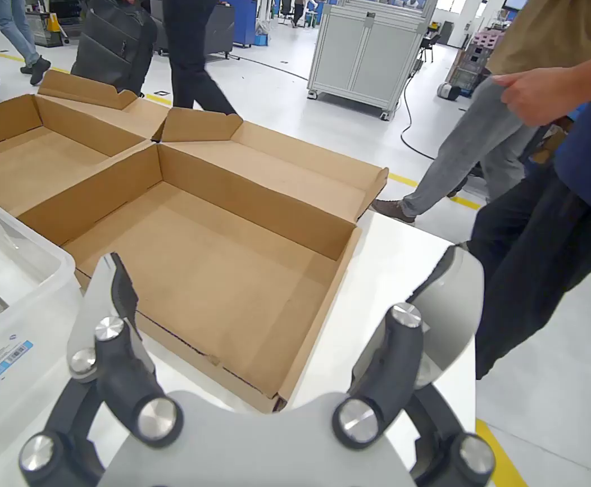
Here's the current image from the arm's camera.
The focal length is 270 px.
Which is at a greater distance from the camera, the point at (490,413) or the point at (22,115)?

The point at (490,413) is further away.

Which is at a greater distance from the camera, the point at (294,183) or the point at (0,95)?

The point at (0,95) is further away.

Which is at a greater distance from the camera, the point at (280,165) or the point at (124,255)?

The point at (280,165) is further away.

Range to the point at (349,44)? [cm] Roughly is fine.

It's roughly 258 centimetres from the lens.

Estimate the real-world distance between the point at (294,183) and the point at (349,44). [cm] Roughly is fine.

Best guess: 285 centimetres.

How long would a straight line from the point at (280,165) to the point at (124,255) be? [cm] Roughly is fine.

Estimated: 32 centimetres.

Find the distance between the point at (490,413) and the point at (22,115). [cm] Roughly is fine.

My estimate is 153 centimetres.

